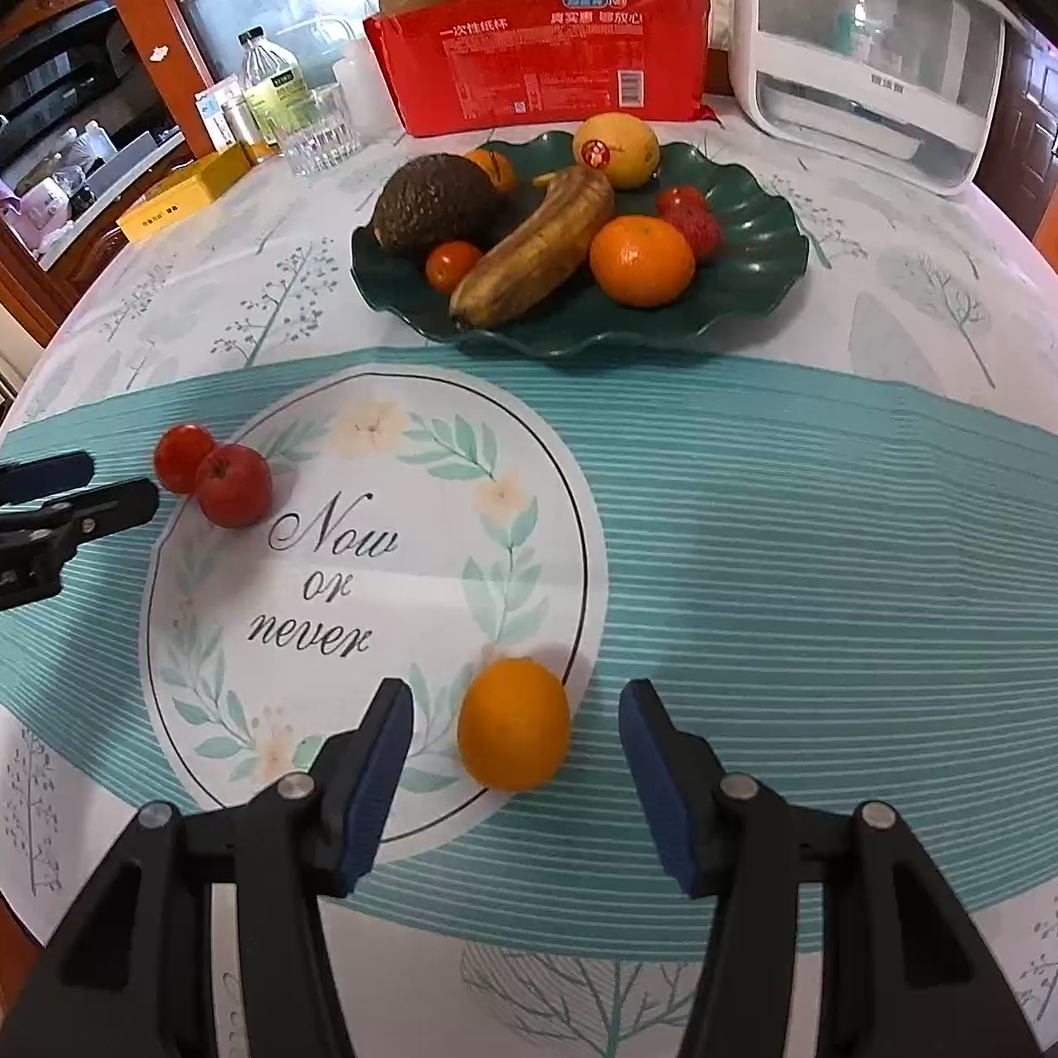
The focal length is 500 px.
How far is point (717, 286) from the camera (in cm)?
18.9
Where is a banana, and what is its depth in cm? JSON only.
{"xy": [537, 243], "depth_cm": 17.4}
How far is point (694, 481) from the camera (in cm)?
16.8
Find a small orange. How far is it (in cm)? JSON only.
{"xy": [513, 723], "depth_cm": 11.9}
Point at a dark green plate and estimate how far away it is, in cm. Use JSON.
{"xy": [758, 269], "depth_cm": 18.5}
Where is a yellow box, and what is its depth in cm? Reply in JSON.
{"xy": [185, 199], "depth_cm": 37.8}
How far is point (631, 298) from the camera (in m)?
0.18
